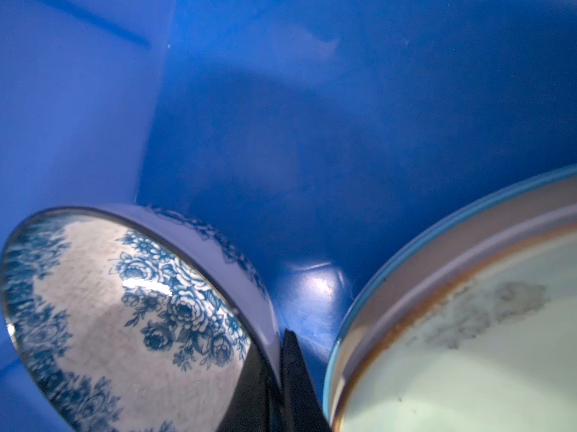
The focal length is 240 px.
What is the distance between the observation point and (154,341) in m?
0.128

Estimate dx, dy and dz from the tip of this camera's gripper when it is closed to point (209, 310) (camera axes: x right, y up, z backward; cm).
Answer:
(-3.5, 0.1, -3.2)

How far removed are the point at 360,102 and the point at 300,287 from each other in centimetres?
8.5

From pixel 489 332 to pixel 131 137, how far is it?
0.161m

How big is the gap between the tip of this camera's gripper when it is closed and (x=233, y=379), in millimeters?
44

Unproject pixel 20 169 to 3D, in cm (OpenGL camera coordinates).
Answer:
(-9.7, 1.6, -8.0)

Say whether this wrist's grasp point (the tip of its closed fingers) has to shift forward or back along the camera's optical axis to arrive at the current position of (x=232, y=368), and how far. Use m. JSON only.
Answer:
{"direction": "forward", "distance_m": 0.028}

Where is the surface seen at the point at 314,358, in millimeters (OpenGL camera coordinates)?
(14, -72, -134)

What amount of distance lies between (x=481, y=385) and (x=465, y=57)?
10.4 cm

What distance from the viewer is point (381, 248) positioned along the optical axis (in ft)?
0.364

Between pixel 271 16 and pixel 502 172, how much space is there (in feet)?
0.344

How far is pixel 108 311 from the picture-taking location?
0.119 metres

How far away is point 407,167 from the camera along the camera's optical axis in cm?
10.0

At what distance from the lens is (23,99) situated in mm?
72

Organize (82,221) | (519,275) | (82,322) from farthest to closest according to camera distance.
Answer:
(82,322)
(82,221)
(519,275)

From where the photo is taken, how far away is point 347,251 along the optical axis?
115 millimetres

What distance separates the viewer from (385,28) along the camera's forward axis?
9.0 cm

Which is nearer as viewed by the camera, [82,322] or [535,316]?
[535,316]

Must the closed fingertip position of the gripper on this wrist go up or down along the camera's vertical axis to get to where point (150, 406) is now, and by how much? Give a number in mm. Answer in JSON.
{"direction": "down", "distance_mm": 41}

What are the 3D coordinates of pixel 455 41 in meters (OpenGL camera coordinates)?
(0.057, 0.057, -0.086)

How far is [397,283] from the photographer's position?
3.29 inches

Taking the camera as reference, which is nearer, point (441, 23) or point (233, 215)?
point (441, 23)

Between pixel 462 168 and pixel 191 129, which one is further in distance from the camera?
pixel 191 129

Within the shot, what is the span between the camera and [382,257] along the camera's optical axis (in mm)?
112

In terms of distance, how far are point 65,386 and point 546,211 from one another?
189 millimetres

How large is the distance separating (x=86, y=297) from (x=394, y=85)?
0.530 feet

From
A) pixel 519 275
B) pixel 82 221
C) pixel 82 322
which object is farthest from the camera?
pixel 82 322
